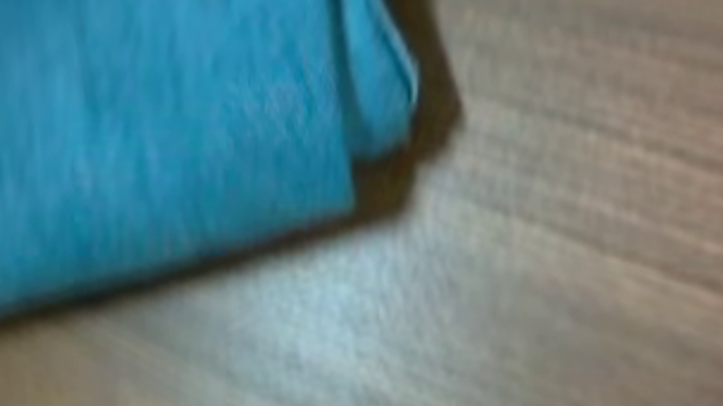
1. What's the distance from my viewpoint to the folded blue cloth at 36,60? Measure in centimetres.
It's roughly 21.7cm from the lens.
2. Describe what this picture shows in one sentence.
A blurry close-up shows a blue, folded, cloth-like item lying on a brownish-grey surface with a wood-grain look.
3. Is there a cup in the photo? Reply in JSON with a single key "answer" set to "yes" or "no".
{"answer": "no"}
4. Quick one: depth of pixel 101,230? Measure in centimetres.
About 20.9cm.
